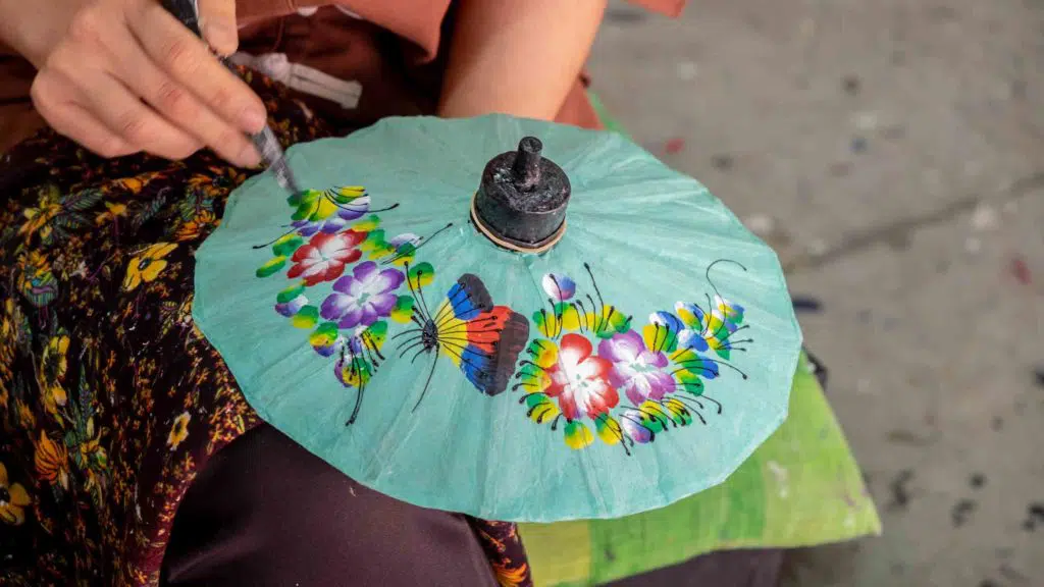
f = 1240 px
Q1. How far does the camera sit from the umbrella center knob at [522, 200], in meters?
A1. About 0.702 m from the camera.

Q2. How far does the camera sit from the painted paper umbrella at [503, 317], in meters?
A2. About 0.700 m from the camera.

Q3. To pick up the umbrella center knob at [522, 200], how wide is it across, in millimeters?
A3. My estimate is 53 mm.

